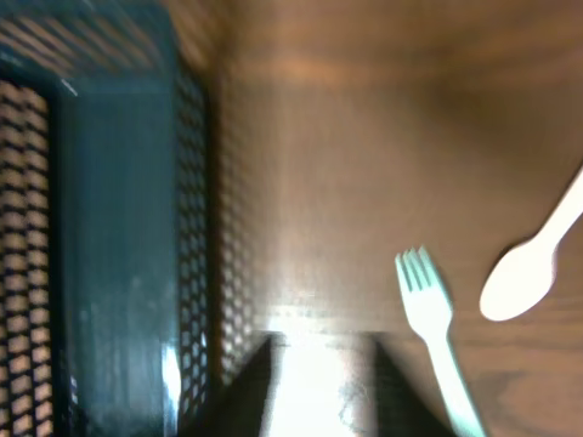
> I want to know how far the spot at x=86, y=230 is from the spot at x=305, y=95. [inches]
approx. 6.7in
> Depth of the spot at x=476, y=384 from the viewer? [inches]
approx. 9.4in
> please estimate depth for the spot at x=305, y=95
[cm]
approx. 24.7cm
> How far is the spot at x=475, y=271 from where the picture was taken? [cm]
approx. 23.6cm
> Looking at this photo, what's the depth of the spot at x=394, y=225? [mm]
approx. 243mm
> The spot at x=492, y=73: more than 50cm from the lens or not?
no
